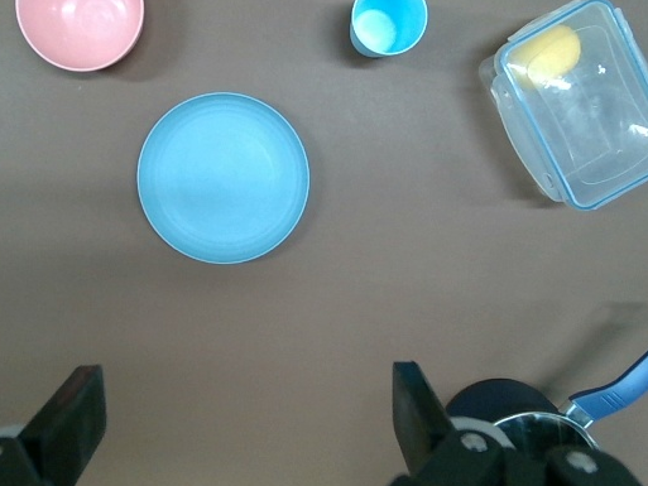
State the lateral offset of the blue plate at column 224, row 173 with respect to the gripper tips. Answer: left: 2.1 inches
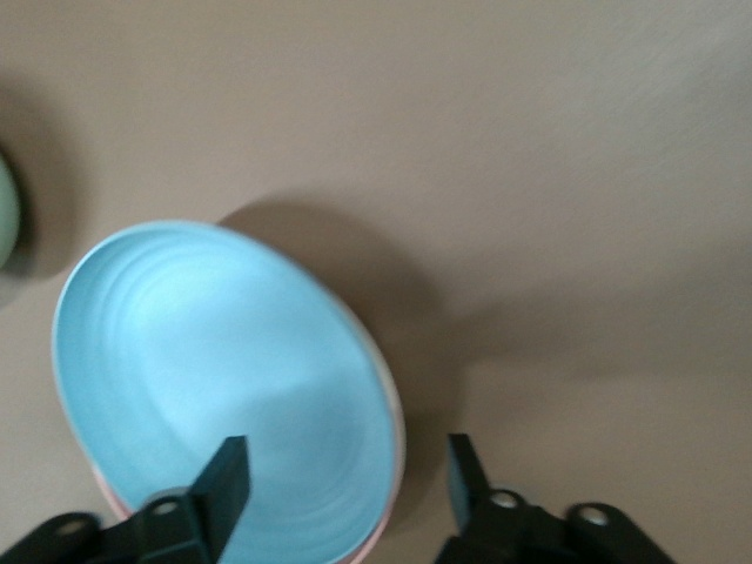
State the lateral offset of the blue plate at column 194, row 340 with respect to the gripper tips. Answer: left: 3.6 inches
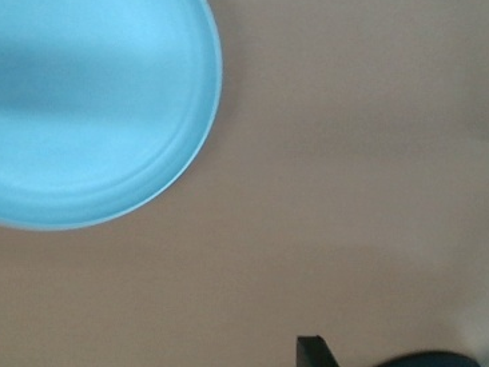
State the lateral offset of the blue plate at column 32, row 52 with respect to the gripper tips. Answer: left: 2.8 inches
